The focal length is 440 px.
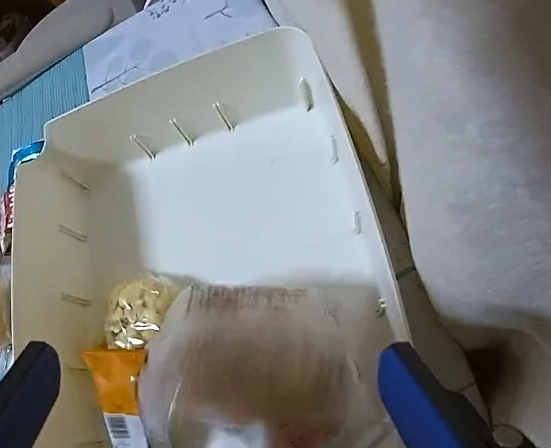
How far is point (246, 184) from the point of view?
34.2cm

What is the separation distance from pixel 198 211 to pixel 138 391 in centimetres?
15.1

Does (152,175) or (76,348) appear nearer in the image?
(76,348)

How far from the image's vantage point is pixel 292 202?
0.328m

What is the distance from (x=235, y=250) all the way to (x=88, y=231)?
0.139 metres

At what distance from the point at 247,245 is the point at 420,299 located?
0.132 meters

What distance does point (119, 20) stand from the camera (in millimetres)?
548

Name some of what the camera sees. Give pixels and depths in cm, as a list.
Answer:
- bin wall (34, 305): 27.1 cm
- grey chair (48, 50): 46.5 cm

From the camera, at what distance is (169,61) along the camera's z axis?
16.35 inches

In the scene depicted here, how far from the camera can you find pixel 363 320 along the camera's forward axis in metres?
0.283

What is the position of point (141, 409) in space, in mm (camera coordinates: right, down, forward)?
(-82, 118, 249)

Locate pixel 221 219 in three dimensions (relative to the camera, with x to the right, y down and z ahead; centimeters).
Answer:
(-4.2, -0.4, 33.7)

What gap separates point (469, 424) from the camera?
8.0 cm

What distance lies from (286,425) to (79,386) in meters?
0.167

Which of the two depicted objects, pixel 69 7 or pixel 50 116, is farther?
pixel 69 7

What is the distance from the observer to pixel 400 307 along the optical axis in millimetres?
198

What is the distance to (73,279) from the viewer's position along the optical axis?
1.064ft

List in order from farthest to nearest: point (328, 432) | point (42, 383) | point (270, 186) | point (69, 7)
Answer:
point (69, 7)
point (270, 186)
point (328, 432)
point (42, 383)
